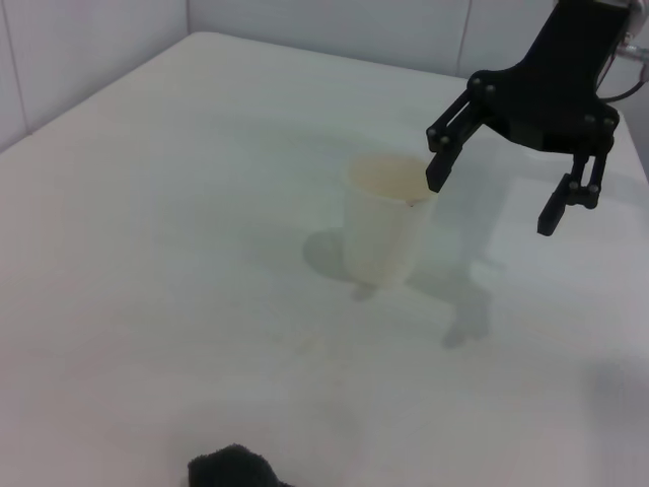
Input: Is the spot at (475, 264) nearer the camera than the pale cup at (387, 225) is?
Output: no
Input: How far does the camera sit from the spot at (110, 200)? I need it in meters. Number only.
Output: 0.507
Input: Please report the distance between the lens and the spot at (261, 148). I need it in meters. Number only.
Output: 0.610
